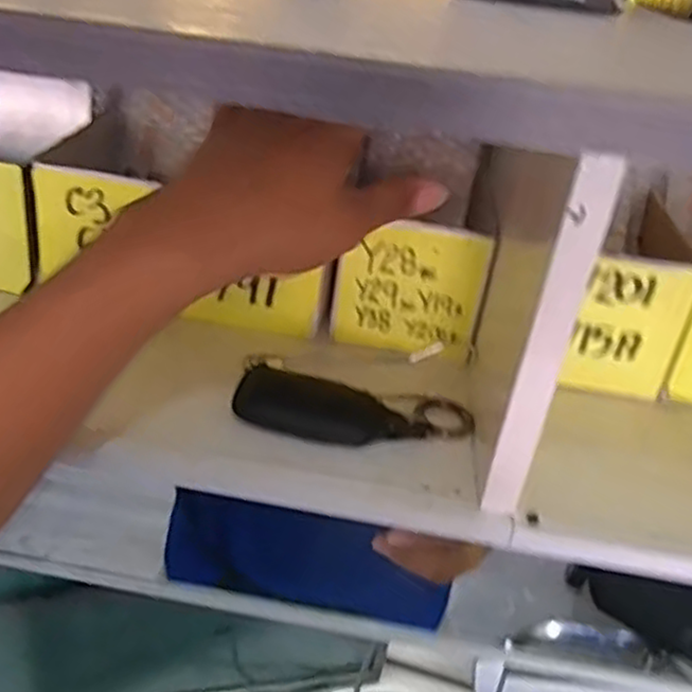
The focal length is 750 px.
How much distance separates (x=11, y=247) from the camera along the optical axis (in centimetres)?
47.9

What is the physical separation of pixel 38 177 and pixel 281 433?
0.220 meters

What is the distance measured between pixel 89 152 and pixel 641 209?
1.302ft

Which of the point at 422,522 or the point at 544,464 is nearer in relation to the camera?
the point at 422,522

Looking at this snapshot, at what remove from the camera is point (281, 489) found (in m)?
0.405

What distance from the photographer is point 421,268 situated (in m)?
0.461

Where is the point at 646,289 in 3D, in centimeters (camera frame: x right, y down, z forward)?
(17.5, -3.3, 44.5)

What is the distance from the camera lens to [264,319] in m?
0.492

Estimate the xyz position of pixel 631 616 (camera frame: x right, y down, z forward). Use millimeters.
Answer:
(474, 449, 1309)

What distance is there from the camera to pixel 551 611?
192.6 centimetres

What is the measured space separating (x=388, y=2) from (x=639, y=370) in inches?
10.72

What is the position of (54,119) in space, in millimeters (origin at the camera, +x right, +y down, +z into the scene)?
(-224, -174, 555)

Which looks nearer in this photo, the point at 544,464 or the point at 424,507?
the point at 424,507

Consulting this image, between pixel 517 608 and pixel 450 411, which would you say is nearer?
pixel 450 411

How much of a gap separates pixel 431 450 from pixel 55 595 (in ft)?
1.494

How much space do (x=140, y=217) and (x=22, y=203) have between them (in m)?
0.200

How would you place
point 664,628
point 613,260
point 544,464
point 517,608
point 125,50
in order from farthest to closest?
point 517,608 → point 664,628 → point 544,464 → point 613,260 → point 125,50

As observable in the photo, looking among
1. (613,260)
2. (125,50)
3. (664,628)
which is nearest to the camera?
(125,50)

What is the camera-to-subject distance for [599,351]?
470 mm

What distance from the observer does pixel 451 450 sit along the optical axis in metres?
0.417

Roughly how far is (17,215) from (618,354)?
1.276ft

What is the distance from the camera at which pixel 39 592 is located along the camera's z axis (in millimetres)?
684

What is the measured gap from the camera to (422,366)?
18.89 inches
